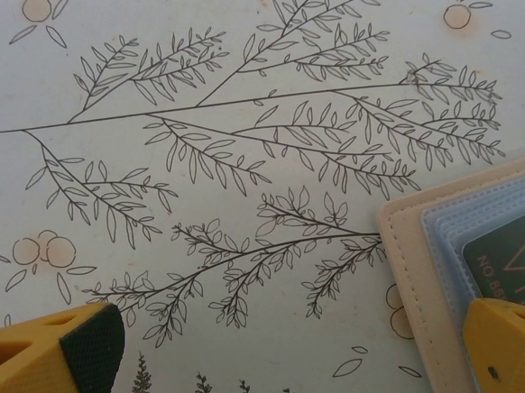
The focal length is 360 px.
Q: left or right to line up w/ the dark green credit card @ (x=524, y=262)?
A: Right
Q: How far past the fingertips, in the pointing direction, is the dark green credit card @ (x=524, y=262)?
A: 0.008 m
